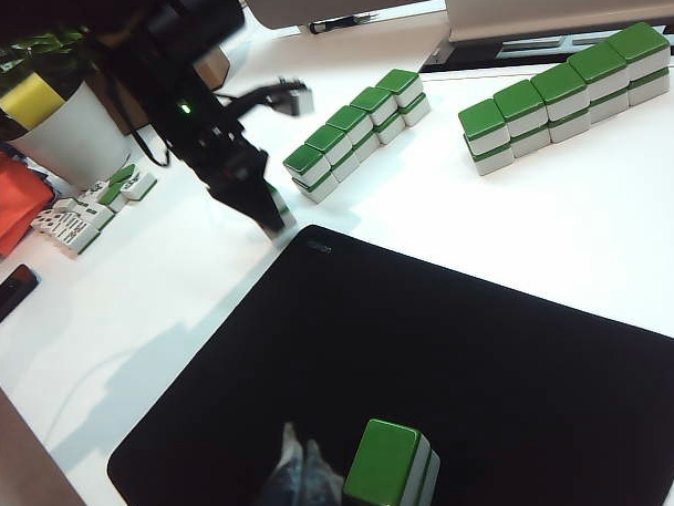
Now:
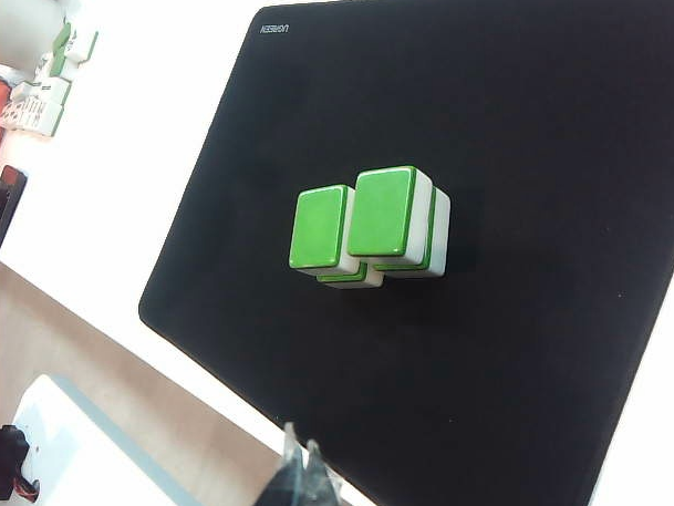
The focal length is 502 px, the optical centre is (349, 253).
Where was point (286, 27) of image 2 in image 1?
[329, 249]
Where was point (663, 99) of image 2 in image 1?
[626, 437]
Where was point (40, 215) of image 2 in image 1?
[37, 324]
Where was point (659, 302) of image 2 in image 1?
out of view
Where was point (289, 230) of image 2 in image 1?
hidden
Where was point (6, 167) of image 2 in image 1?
[21, 266]
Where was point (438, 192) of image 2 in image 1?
[433, 453]
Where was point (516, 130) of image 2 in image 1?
[506, 417]
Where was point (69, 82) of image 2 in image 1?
[113, 213]
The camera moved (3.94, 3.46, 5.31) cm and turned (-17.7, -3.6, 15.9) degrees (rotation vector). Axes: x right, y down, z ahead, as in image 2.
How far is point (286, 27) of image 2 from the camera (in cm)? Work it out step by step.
Same point in image 1: (329, 249)
Lens distortion: small
Corrected for the turn = (329, 249) rotated by (17.7, 3.6, -15.9) degrees = (338, 92)
Disparity in y = 92 - 27 = 65 px
Pixels from centre = 92 - 253 = -161 px
Depth = (focal length * move down - pixels from centre * move ahead) / disparity = (502 * 3.46 - (-161) * 5.31) / 65 = (1736.92 - (-854.91)) / 65 = 2591.83 / 65 = 39.9 cm
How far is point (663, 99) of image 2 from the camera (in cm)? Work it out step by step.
Same point in image 1: (626, 437)
Lens distortion: small
Corrected for the turn = (626, 437) rotated by (17.7, 3.6, -15.9) degrees = (675, 195)
Disparity in y = 195 - 99 = 96 px
Pixels from centre = 195 - 253 = -58 px
Depth = (focal length * move down - pixels from centre * move ahead) / disparity = (502 * 3.46 - (-58) * 5.31) / 96 = (1736.92 - (-307.98)) / 96 = 2044.9 / 96 = 21.3 cm
